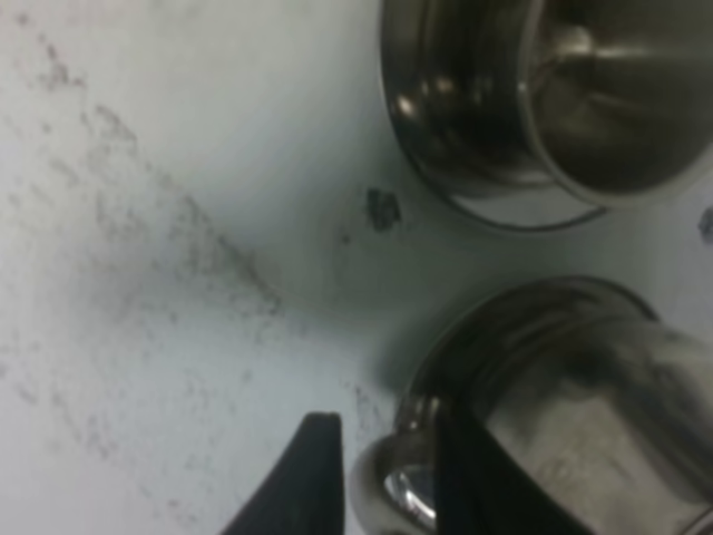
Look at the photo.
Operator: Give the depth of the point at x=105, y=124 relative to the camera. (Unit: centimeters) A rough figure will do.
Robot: around 15cm
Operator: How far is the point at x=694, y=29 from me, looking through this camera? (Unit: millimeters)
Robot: around 151mm
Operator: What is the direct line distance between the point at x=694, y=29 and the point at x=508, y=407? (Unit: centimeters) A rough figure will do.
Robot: around 9cm
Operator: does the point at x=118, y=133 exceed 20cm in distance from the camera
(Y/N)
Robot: N
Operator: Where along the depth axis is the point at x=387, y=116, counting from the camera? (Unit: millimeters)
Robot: around 165mm
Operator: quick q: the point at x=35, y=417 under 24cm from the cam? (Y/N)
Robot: Y
